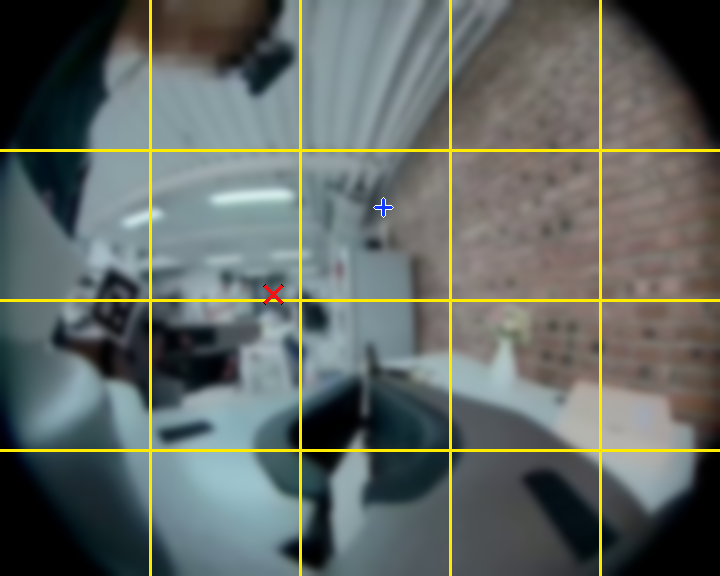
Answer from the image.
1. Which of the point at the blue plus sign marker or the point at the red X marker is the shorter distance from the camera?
The point at the blue plus sign marker
